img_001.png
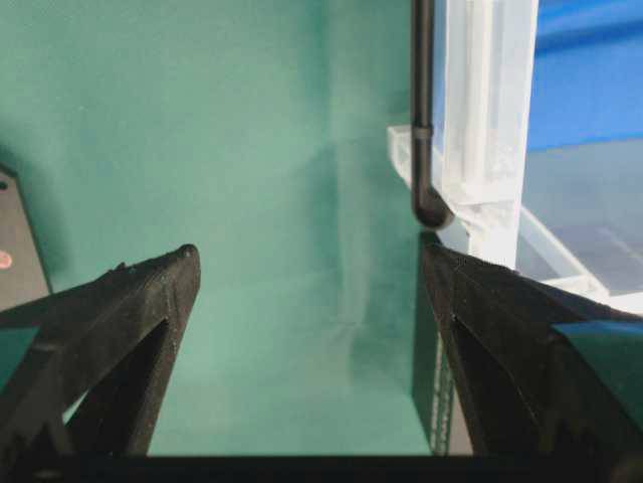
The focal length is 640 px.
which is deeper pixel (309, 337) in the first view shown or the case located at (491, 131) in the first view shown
pixel (309, 337) in the first view shown
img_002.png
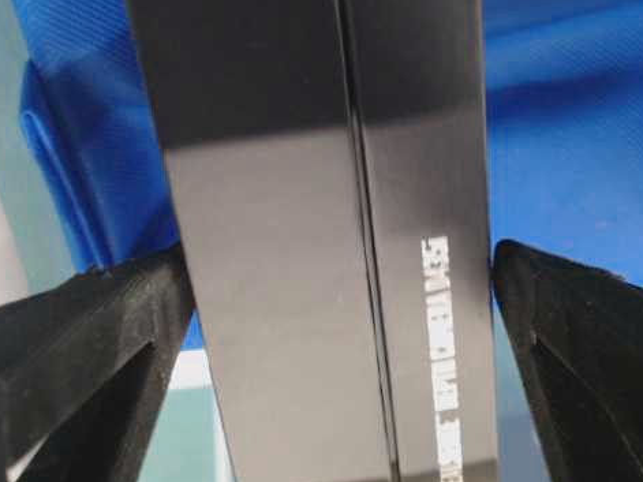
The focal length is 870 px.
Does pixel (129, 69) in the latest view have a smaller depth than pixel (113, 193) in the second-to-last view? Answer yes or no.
yes
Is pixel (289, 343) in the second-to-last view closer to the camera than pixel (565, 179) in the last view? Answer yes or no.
no
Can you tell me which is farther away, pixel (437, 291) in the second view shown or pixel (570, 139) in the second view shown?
pixel (570, 139) in the second view shown
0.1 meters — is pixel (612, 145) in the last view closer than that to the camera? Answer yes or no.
no
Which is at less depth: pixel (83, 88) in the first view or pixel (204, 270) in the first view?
pixel (83, 88) in the first view
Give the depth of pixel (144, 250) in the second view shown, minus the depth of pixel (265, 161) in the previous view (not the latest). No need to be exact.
-0.13 meters
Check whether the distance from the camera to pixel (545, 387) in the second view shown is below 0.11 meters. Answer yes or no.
no
